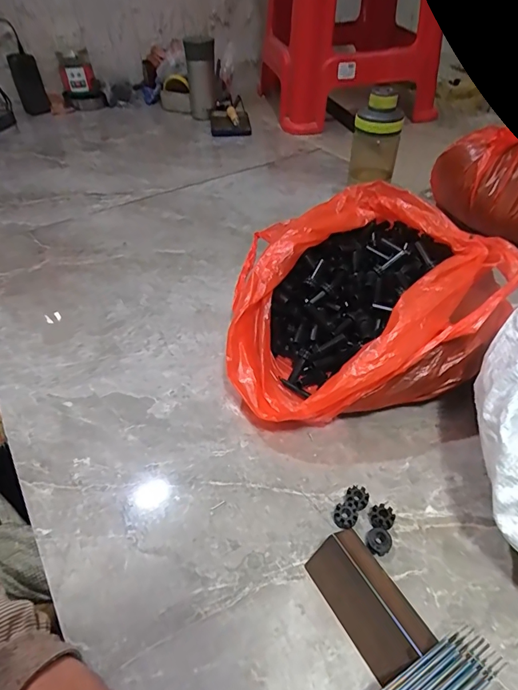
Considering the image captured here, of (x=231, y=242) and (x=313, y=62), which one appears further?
(x=313, y=62)

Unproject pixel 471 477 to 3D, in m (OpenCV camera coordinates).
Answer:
(0.192, 0.120, 0.382)

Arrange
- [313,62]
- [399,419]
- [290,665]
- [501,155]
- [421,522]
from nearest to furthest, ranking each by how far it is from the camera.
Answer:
1. [290,665]
2. [421,522]
3. [399,419]
4. [501,155]
5. [313,62]

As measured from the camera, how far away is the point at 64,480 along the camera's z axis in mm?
388

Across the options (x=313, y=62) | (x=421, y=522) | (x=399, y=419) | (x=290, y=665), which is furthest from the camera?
(x=313, y=62)

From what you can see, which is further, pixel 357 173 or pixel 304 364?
pixel 357 173

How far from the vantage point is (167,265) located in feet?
2.094

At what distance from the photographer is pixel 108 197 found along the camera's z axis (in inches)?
31.89

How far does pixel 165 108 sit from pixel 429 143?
0.722 meters

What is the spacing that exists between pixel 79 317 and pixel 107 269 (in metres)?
0.112

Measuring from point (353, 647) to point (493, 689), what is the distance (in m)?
0.090

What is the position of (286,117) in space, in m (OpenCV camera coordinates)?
(0.067, -0.564, 1.051)

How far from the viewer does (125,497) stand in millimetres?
373

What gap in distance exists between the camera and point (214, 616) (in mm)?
307

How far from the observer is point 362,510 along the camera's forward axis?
1.179 ft

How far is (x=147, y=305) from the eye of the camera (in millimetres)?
571

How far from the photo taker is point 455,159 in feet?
2.167

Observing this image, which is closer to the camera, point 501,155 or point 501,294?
point 501,294

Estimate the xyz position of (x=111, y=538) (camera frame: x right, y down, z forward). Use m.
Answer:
(-0.121, 0.159, 0.347)

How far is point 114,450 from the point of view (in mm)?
409

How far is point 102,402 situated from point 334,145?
846mm

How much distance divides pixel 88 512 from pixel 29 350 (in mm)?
240

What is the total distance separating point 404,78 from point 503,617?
1128mm
